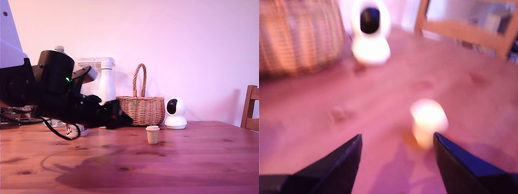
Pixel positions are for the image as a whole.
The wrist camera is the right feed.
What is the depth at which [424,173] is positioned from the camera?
17.7cm

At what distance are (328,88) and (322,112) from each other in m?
0.056

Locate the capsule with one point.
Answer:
(428, 121)

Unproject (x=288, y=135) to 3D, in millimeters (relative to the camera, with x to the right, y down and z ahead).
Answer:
(-110, 43, 204)

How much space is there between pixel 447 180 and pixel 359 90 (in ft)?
0.654

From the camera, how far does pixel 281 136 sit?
0.202 metres

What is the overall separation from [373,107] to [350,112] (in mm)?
31

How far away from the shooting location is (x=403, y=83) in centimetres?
30.5

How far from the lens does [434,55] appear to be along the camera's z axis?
1.329 feet

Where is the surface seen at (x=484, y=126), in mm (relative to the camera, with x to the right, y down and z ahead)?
(121, 37, 232)

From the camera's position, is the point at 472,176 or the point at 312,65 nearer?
the point at 472,176

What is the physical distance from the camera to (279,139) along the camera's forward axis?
199mm

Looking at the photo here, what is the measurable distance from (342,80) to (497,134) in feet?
0.763

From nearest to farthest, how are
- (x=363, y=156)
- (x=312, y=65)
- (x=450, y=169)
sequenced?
(x=450, y=169) < (x=363, y=156) < (x=312, y=65)

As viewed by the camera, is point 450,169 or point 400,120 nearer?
point 450,169

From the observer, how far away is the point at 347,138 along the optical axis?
20.5cm

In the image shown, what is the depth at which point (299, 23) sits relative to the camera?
30.4cm

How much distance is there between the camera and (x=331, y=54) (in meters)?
0.355
